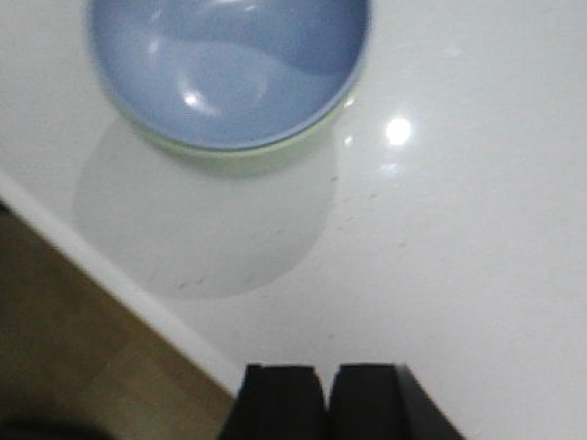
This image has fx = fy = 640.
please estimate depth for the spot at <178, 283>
0.330 m or so.
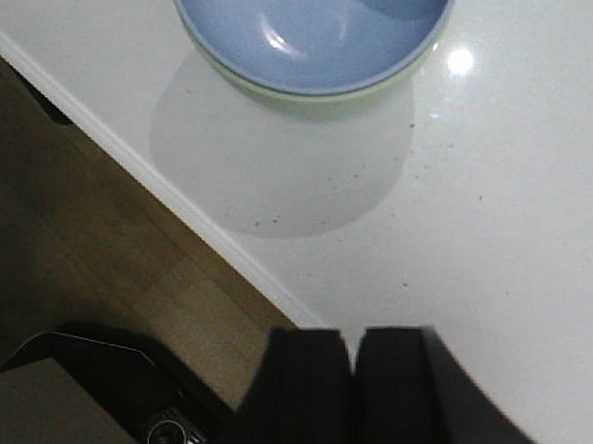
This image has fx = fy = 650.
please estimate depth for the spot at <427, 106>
0.347 m or so.
